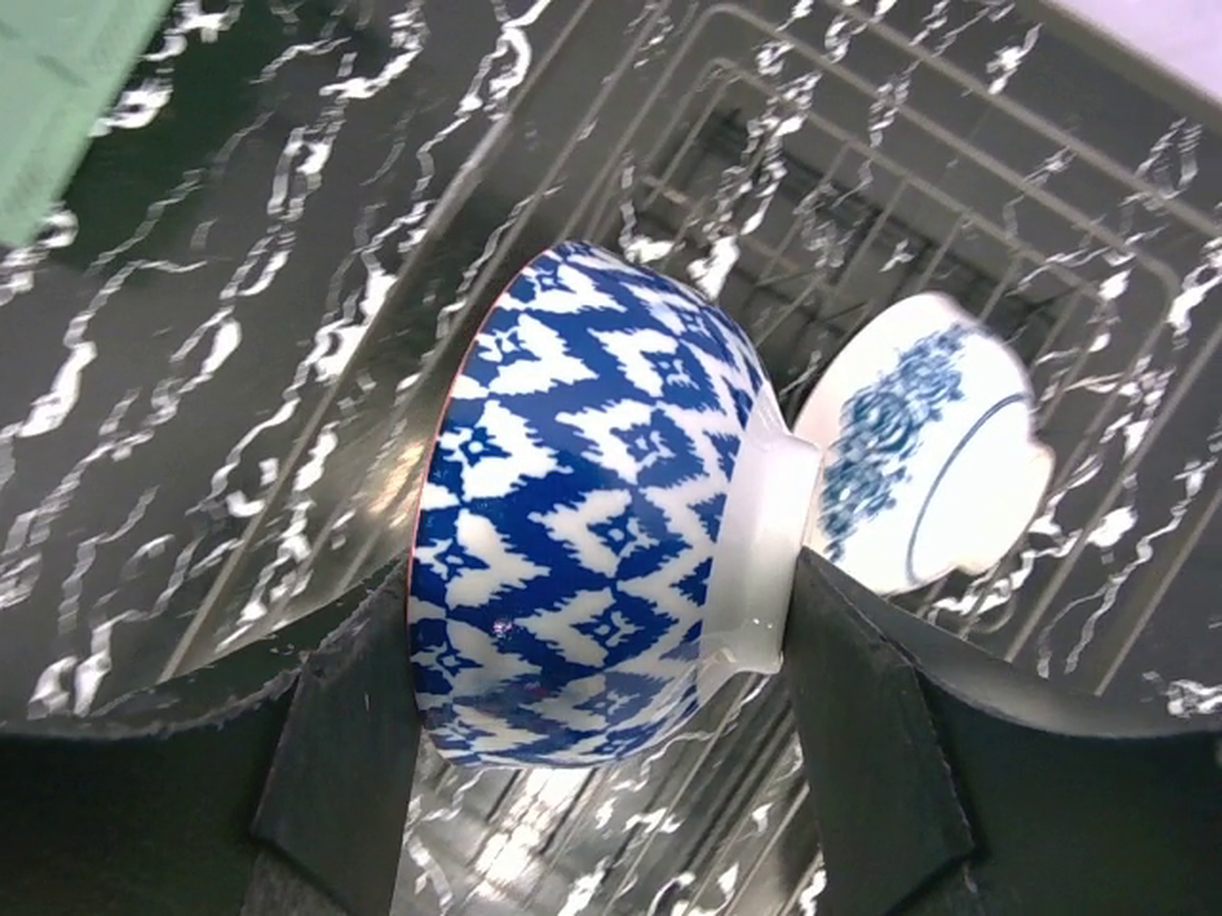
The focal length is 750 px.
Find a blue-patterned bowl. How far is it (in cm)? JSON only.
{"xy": [617, 497], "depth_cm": 11.7}
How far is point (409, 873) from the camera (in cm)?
35.1
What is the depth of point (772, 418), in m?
0.14
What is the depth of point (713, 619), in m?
0.13
